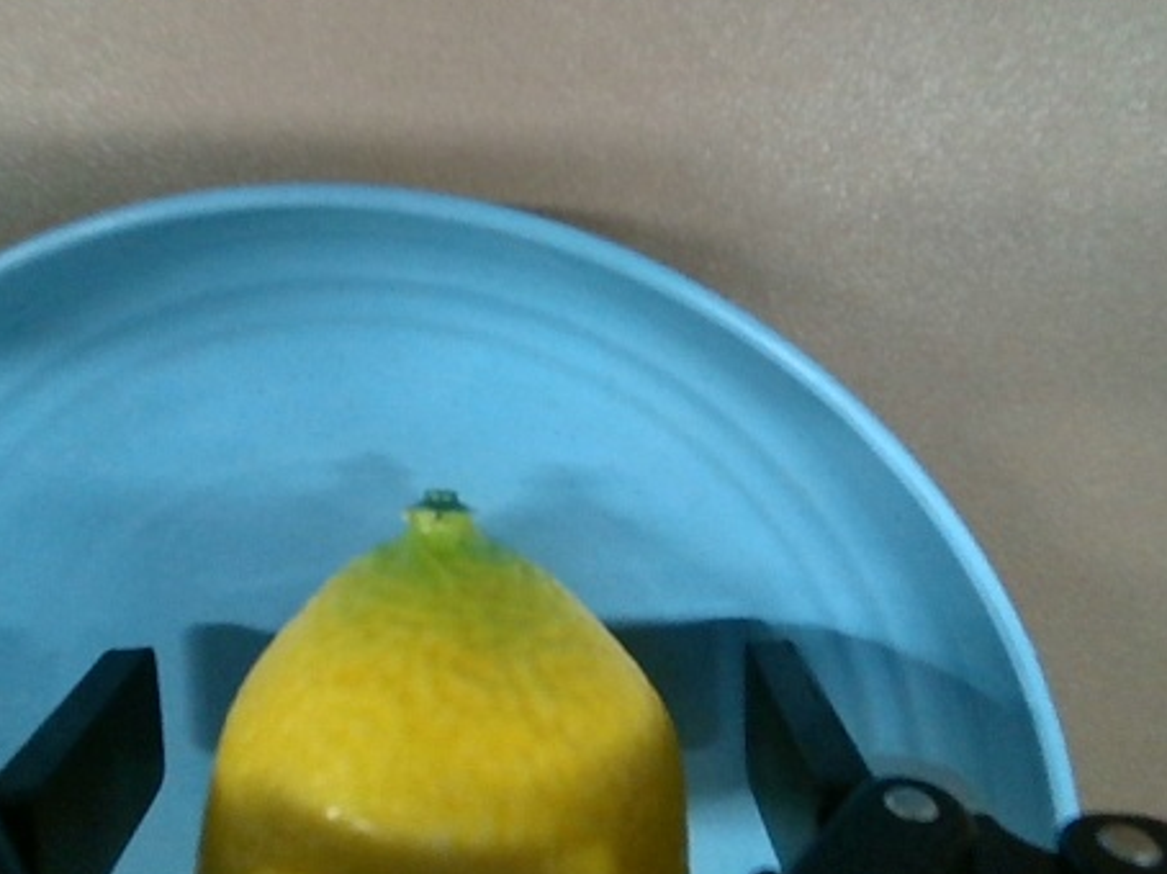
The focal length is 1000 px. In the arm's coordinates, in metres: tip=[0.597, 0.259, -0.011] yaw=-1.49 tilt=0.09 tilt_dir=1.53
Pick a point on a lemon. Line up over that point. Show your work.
Lemon: pixel (443, 741)
Going straight down, the gripper lands at: (454, 656)
Gap right in the picture ≈ 0.008 m
Gap up in the picture ≈ 0.019 m, after correcting for the viewing angle (in raw pixels, the point is below the landing spot)
Picture right, in the arm's axes = (cos(yaw), sin(yaw)) = (cos(-1.49), sin(-1.49)) = (0.081, -0.997)
Picture up, in the arm's axes = (-sin(yaw), cos(yaw)) = (0.997, 0.081)
Move = gap right · picture right + gap up · picture up = 0.008 · (0.081, -0.997) + 0.019 · (0.997, 0.081) = (0.020, -0.006) m
New position = tip + move = (0.597, 0.259) + (0.020, -0.006) = (0.617, 0.253) m
Length of the move = √(0.020² + (-0.006)²) = 0.021 m
Lined up before the move (within 0.02 m)? 0.021 ≥ 0.02, so no
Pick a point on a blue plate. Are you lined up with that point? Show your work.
Blue plate: pixel (134, 430)
Going straight down, the gripper lands at: (454, 656)
Gap right in the picture ≈ -0.045 m
Gap up in the picture ≈ 0.042 m
Picture right, in the arm's axes = (cos(yaw), sin(yaw)) = (cos(-1.49), sin(-1.49)) = (0.081, -0.997)
Picture up, in the arm's axes = (-sin(yaw), cos(yaw)) = (0.997, 0.081)
Move = gap right · picture right + gap up · picture up = -0.045 · (0.081, -0.997) + 0.042 · (0.997, 0.081) = (0.038, 0.048) m
New position = tip + move = (0.597, 0.259) + (0.038, 0.048) = (0.635, 0.307) m
Length of the move = √(0.038² + 0.048²) = 0.061 m
Lined up (within 0.02 m)? 0.061 ≥ 0.02, so no
